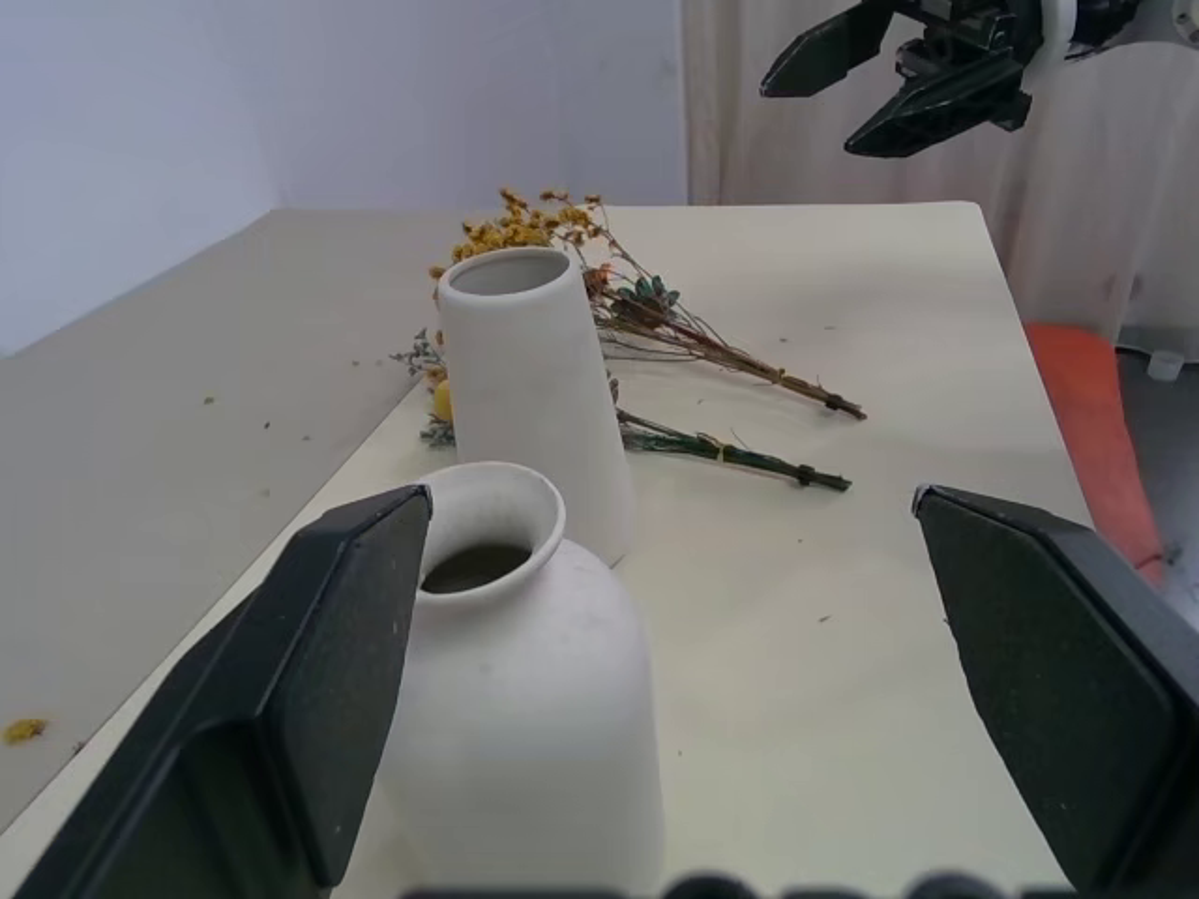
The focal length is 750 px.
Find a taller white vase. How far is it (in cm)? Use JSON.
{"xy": [534, 407], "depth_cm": 28.5}
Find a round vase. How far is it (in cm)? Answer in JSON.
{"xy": [518, 772], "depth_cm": 16.4}
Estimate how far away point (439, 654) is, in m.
0.164
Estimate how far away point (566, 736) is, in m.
0.167
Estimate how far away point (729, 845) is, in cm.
23.7
